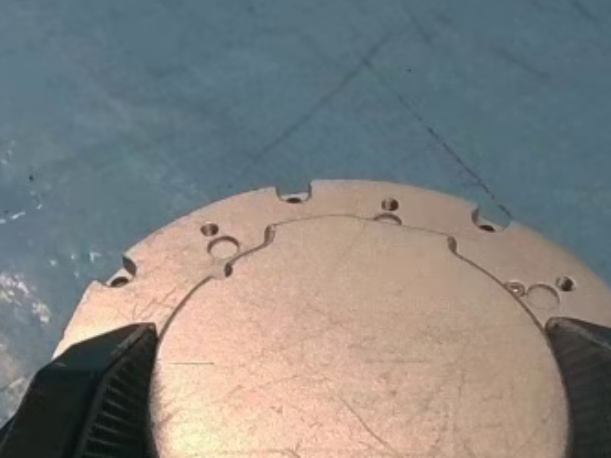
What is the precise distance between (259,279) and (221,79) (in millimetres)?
119

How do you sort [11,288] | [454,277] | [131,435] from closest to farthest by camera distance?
[131,435]
[454,277]
[11,288]

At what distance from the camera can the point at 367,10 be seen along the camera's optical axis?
9.55 inches

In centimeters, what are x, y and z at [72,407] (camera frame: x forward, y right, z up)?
(7.7, -2.5, -1.9)

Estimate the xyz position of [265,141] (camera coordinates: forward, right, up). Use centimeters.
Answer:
(19.6, -1.1, 2.3)

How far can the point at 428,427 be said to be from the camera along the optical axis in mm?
91

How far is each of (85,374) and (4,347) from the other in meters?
0.07

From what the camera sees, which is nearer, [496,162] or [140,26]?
[496,162]

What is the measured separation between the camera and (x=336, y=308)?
104mm

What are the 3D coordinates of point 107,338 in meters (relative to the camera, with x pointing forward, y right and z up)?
(0.097, -0.027, -0.015)

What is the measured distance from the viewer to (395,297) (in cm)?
10.6

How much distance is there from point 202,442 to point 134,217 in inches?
3.73

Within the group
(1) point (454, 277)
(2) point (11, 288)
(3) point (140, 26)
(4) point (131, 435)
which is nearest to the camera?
(4) point (131, 435)

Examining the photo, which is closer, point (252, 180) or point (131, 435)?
point (131, 435)

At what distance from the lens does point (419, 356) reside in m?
0.10

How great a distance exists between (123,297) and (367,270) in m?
0.04

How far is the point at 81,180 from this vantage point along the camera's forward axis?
0.18 metres

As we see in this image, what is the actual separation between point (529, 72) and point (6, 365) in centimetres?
16.7

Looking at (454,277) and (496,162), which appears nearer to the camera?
(454,277)

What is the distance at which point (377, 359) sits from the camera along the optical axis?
9.8 cm

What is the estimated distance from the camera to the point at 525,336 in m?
0.10

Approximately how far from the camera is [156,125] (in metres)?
0.20

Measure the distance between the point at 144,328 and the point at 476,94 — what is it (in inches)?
5.65
